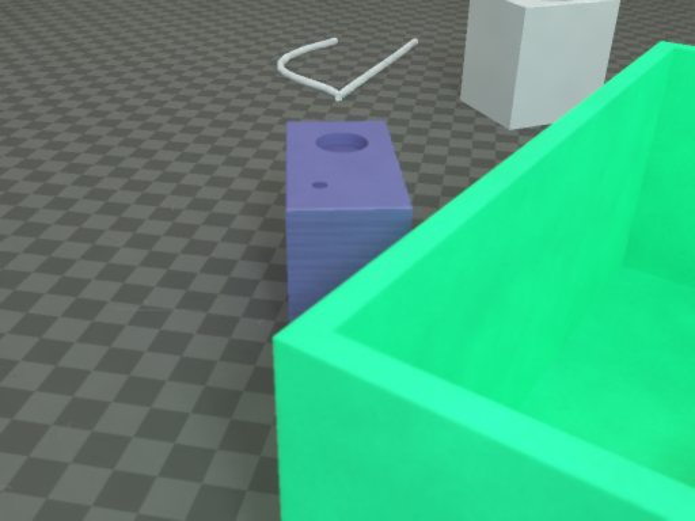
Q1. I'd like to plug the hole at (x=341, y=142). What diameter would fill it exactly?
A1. Approx. 1.9 centimetres.

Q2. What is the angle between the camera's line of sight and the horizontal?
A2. Approx. 31°.

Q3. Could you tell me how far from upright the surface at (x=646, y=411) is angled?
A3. Approx. 90°.

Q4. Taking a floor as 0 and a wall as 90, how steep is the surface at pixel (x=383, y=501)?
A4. Approx. 90°.

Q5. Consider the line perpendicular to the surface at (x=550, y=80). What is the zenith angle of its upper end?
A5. Approx. 90°.

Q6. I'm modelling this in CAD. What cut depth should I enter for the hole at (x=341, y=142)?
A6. Approx. 0.5 centimetres.

